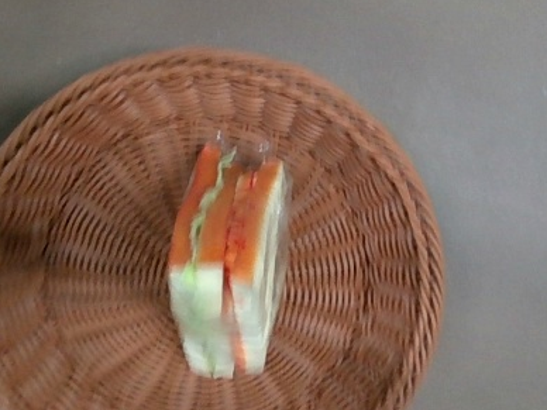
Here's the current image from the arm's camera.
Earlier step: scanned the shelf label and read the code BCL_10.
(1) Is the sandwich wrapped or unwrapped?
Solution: It looks wrapped in clear plastic.
(2) The spot at pixel (518, 240) farther than the spot at pixel (330, 119) by, in inches? No need to be exact.
Solution: 3
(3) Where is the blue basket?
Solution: The basket is brown, not blue; it fills much of the view.
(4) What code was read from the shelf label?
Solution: BCL_10
(5) Distance from the basket seen at (58, 258) to the spot at pixel (205, 316), in inches? No need to be exact.
Solution: 5
(6) Looking at this photo, what's the depth of the basket seen at (58, 258), in inches? No need to be exact.
Solution: 14
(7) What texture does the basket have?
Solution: It has a woven, wicker-like texture.
(8) Is the camera more than 18 inches away from the spot at pixel (128, 255)?
Solution: Nope
